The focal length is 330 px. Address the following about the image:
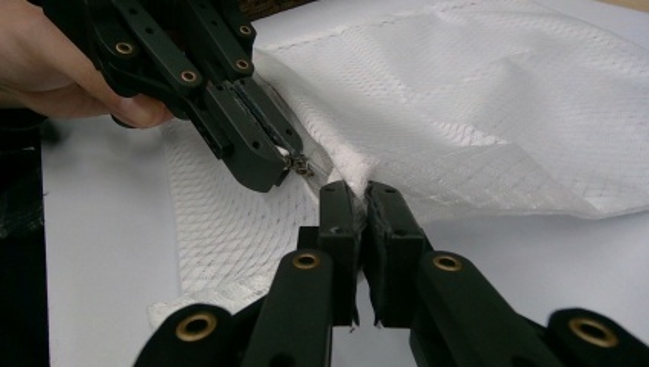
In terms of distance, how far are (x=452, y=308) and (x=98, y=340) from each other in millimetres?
168

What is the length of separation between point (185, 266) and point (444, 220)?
13.8cm

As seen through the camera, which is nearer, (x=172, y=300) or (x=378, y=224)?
(x=378, y=224)

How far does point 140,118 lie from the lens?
6.37 inches

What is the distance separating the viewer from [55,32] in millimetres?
148

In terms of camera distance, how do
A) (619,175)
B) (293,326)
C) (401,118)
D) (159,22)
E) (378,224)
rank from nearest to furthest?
(293,326) → (378,224) → (159,22) → (619,175) → (401,118)

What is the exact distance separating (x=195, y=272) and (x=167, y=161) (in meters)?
0.097

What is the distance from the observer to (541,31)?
28.7cm

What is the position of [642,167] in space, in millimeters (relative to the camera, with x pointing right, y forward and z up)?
(174, 181, 9)

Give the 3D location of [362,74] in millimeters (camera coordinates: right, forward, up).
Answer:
(32, 277, 91)

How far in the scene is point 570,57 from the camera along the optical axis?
257 mm

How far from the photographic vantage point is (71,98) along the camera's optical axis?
0.191 metres

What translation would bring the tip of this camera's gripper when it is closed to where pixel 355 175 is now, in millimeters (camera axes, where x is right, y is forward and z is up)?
(2, 2, 9)

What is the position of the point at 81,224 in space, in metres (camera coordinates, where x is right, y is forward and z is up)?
(-0.149, 0.203, -0.025)

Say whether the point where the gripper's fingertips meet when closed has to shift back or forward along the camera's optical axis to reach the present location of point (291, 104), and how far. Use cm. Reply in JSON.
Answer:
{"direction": "forward", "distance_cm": 5.9}

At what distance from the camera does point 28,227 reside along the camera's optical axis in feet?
0.687

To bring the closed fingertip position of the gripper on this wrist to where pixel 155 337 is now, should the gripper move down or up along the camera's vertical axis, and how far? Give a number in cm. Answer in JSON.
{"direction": "down", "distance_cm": 1.8}

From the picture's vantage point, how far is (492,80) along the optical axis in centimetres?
25.0

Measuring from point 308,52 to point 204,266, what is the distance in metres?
0.224

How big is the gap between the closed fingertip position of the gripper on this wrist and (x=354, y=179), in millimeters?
8

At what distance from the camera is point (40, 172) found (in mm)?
244

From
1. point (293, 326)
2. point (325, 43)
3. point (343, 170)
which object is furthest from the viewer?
point (325, 43)

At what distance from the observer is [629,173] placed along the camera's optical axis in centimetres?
17.9

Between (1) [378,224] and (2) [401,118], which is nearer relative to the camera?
(1) [378,224]

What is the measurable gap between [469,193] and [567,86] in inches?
5.63

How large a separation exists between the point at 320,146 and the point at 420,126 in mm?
105

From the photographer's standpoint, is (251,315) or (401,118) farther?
(401,118)
